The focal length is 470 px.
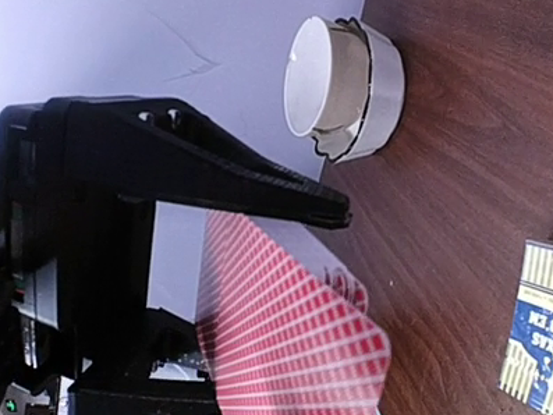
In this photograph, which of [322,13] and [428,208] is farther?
[322,13]

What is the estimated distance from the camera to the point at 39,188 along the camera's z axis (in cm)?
12.0

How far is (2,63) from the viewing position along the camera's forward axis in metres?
0.475

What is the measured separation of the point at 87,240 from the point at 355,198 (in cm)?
37.9

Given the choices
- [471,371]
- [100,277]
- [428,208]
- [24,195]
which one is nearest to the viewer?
[24,195]

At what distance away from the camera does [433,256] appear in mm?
359

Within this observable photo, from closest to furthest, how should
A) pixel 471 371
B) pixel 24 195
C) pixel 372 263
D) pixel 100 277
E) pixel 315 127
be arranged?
pixel 24 195 < pixel 100 277 < pixel 471 371 < pixel 315 127 < pixel 372 263

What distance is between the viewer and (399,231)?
411 mm

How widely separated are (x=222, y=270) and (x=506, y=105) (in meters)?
0.238

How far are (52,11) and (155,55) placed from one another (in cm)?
13.3

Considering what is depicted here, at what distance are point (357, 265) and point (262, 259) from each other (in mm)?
380

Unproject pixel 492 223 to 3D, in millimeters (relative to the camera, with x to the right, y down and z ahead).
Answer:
(146, 12, 298)

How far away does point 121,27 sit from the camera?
49.1cm

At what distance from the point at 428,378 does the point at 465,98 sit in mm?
216

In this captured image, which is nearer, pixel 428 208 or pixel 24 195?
pixel 24 195

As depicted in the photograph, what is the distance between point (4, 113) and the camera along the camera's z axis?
4.65 inches

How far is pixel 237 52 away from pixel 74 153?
451mm

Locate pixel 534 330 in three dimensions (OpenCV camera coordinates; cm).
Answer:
(14.5, 6.9, 23.3)

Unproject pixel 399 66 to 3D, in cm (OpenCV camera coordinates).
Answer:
(11.0, -12.4, 39.8)

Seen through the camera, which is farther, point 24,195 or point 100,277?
point 100,277

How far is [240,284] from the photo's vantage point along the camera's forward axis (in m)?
0.126

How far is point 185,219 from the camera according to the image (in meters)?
0.641

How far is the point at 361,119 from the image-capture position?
1.286 feet
